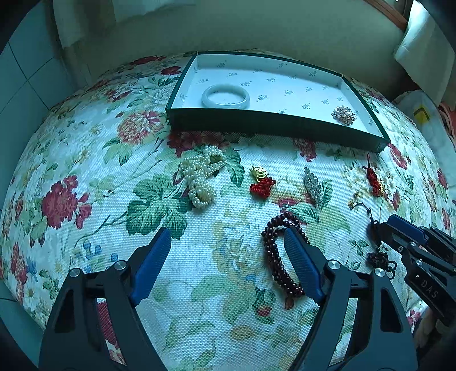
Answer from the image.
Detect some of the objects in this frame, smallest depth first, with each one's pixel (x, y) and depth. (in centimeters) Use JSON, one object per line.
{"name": "dark red bead bracelet", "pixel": [277, 225], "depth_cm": 14.3}
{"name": "red knotted charm", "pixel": [262, 189], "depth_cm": 16.1}
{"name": "white pearl necklace", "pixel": [195, 170], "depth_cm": 16.2}
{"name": "red knotted charm", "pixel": [372, 177], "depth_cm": 17.5}
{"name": "white jade bangle", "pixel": [207, 103], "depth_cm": 22.0}
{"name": "silver rhinestone brooch", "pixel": [343, 114], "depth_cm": 22.5}
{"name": "green jewelry box", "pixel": [288, 98], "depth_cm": 25.3}

